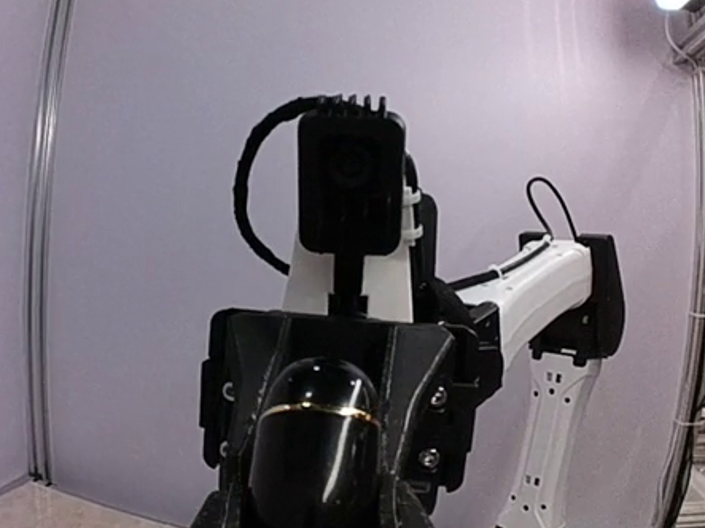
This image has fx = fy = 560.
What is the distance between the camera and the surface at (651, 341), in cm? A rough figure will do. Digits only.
71

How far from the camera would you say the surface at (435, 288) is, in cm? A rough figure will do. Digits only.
30

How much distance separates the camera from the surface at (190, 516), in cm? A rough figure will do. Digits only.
82

